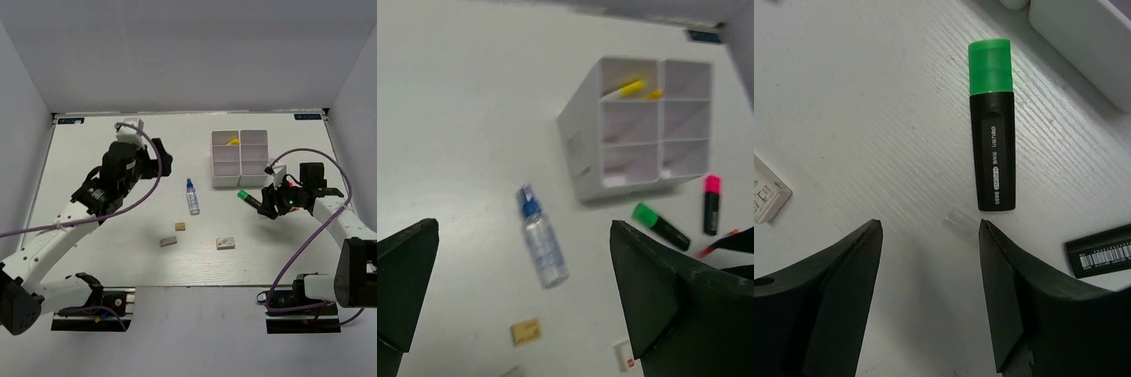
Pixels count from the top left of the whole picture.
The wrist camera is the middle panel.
Query: how far ahead of the gripper tips is the blue-capped bottle at pixel (541, 243) along its axis
Result: 115 millimetres.
Query: Identify whether the blue-capped bottle at pixel (541, 243) is left or right of the gripper in the image.
Result: Right.
